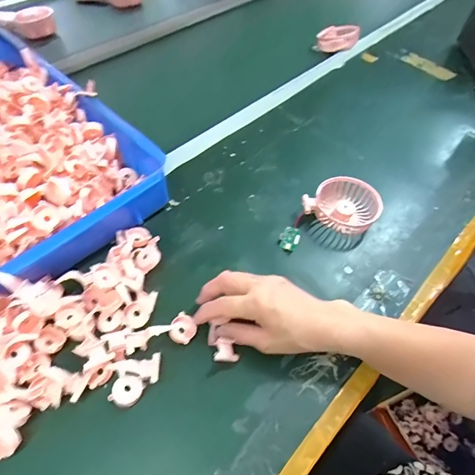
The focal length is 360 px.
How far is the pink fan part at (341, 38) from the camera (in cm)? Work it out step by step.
Opposite edges: (316, 40), (359, 37)
Real size ~ 10.0 cm
Apparent size = sqrt((359 - 316)**2 + (40 - 37)**2) = 43 px
Distance from the camera = focal length * real size / apparent size = 360 * 10.0 / 43 = 83.7 cm
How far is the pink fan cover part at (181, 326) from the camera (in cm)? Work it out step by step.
Opposite edges: (191, 317), (173, 341)
Real size ~ 3.5 cm
Apparent size = sqrt((191 - 173)**2 + (341 - 317)**2) = 30 px
Distance from the camera = focal length * real size / apparent size = 360 * 3.5 / 30 = 42.0 cm
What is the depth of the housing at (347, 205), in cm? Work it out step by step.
Opposite edges: (302, 205), (383, 205)
Real size ~ 11.8 cm
Apparent size = 383 - 302 = 81 px
Distance from the camera = focal length * real size / apparent size = 360 * 11.8 / 81 = 52.4 cm
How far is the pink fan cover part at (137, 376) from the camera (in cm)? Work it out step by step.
Opposite edges: (130, 358), (130, 407)
Real size ~ 5.0 cm
Apparent size = 407 - 358 = 49 px
Distance from the camera = focal length * real size / apparent size = 360 * 5.0 / 49 = 36.7 cm
